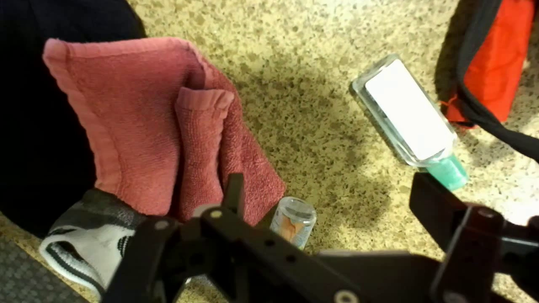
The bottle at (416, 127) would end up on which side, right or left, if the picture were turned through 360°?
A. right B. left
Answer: A.
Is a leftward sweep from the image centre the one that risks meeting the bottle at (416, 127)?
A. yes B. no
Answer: B.
